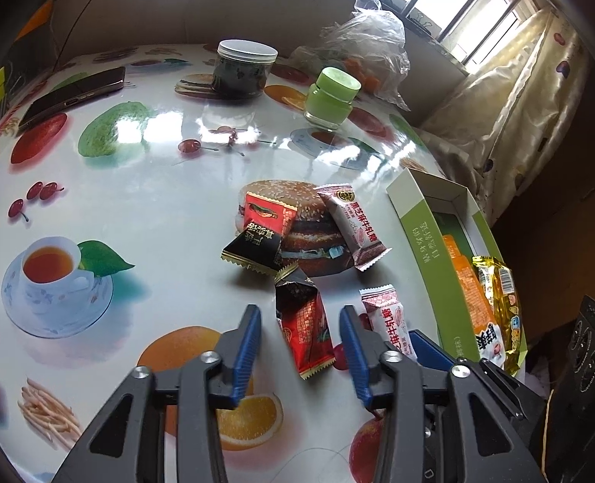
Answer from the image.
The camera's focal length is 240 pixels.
If you measured straight from the spot at column 362, row 108 to the spot at column 203, row 237 with a ruler, what would you get (meters)?

Straight line: 0.345m.

Guess how far the spot at column 222, row 82 is from the lens. Use meters.

Roughly 0.217m.

Check: the spot at column 230, row 152 nearer than 0.26m to camera?

yes

